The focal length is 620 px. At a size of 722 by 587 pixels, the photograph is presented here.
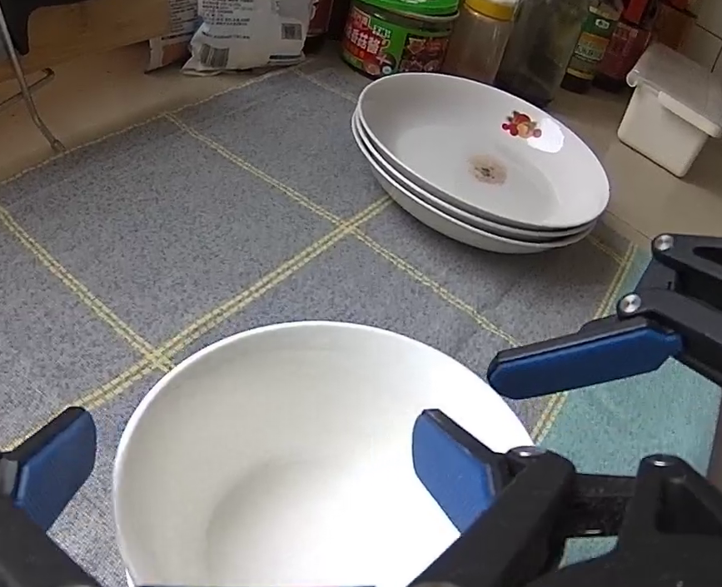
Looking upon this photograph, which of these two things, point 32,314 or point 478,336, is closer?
point 32,314

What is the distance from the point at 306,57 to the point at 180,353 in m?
0.358

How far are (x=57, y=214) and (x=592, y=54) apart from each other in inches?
22.86

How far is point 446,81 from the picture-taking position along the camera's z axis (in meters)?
0.461

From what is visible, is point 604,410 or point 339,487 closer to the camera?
point 339,487

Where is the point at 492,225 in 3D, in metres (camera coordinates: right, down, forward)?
(0.074, -0.037, 0.343)

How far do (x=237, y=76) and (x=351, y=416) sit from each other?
1.266ft

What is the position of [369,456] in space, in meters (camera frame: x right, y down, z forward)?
(0.003, 0.046, 0.173)

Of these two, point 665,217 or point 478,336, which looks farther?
point 665,217

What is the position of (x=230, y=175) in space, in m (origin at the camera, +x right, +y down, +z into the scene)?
(-0.081, -0.074, 0.379)

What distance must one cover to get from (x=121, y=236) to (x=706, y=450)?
14.00 inches

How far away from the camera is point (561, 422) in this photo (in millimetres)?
306

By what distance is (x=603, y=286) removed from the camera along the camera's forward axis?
1.317ft

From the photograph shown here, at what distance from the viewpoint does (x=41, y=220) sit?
30.8 centimetres

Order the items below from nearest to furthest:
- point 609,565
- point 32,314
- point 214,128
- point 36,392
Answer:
point 609,565 → point 36,392 → point 32,314 → point 214,128

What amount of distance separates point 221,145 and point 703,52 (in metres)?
0.818

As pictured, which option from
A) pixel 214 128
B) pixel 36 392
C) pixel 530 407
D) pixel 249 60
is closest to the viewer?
pixel 36 392

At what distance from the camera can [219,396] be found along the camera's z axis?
0.157 metres

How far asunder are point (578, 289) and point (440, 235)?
9.8 centimetres

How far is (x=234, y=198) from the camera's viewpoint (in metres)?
0.364

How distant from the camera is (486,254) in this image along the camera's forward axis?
38.9 centimetres

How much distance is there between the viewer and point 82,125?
383 millimetres

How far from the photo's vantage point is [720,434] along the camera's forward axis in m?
0.333
